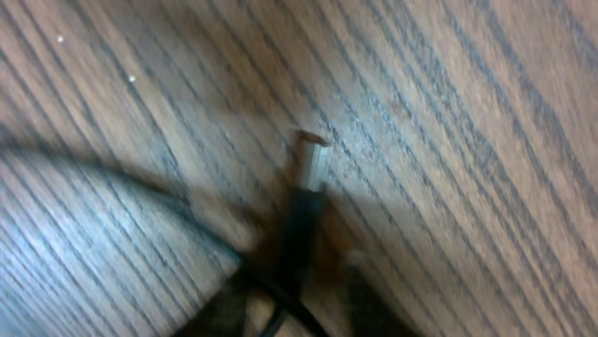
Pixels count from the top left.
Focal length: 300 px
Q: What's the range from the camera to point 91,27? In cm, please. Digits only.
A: 7.8
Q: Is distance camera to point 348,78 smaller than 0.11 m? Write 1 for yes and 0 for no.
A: 1
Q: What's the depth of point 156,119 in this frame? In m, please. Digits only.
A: 0.084
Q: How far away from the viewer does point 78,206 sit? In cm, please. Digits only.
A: 8.8
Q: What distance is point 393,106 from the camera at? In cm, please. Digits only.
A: 8.9
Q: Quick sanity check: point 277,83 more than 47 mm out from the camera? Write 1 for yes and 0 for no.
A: 1
